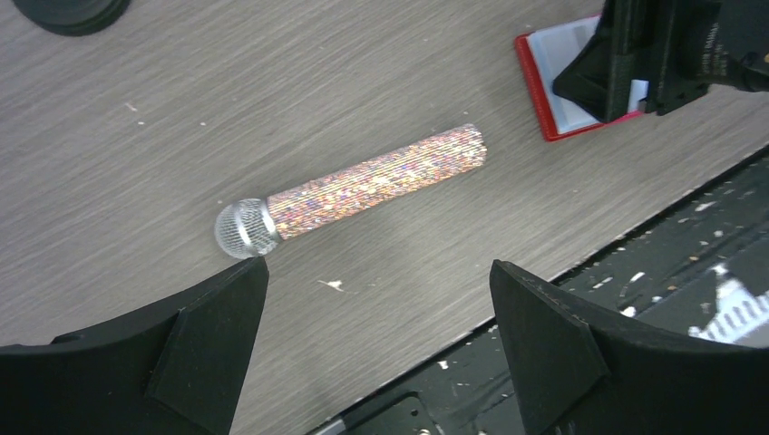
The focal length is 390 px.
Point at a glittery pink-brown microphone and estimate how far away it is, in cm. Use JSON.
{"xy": [257, 222], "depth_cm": 30.6}
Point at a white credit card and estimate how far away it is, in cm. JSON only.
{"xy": [559, 41], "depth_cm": 36.0}
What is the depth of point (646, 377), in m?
0.06
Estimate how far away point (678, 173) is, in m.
0.37
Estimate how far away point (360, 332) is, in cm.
35.2
